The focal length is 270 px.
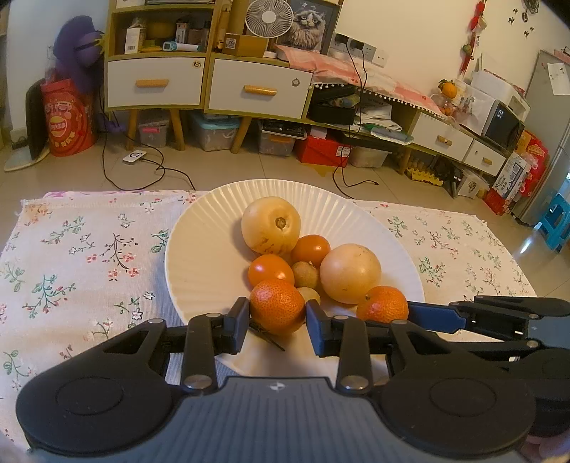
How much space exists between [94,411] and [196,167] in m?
0.959

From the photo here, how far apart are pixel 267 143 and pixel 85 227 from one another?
3.052ft

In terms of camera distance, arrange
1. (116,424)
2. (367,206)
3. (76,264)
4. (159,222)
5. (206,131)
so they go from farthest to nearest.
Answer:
(206,131)
(367,206)
(159,222)
(76,264)
(116,424)

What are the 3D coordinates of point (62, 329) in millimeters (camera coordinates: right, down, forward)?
(-159, 64, 141)

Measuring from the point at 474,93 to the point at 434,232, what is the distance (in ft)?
4.675

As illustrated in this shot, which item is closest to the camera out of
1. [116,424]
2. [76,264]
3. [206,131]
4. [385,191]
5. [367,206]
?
[116,424]

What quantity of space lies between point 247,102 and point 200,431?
0.997 metres

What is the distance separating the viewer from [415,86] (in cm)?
112.8

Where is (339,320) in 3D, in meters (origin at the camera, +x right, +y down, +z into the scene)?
(0.027, 0.033, 0.110)

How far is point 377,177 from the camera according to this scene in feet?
3.833

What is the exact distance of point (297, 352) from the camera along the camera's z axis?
0.516 ft

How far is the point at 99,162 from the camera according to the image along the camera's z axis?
2.699 feet

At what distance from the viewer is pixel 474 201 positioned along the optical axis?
1.387m

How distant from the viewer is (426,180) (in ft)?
4.305

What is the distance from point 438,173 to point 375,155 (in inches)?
20.36

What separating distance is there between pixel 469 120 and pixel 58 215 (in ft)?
5.757

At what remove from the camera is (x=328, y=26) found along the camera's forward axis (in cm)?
86.4

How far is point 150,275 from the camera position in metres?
0.198

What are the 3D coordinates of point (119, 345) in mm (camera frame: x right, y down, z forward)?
(-53, 34, 73)

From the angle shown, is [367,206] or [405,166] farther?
[405,166]

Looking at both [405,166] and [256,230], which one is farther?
[405,166]

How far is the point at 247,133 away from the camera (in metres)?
1.052

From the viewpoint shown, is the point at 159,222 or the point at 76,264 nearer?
the point at 76,264
